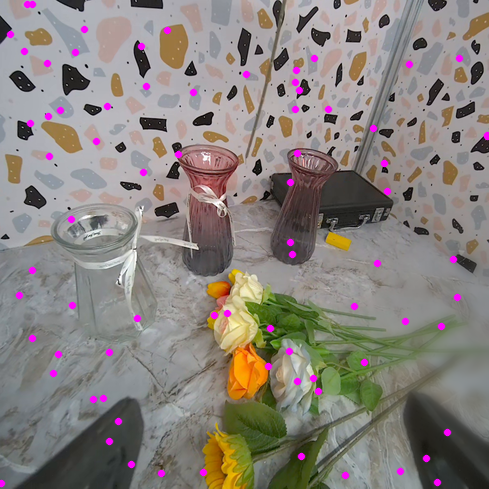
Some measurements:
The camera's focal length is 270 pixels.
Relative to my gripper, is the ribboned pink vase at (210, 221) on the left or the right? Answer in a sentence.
In this image, the ribboned pink vase at (210, 221) sits on the gripper's left.
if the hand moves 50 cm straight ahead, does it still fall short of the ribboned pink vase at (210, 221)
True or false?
False
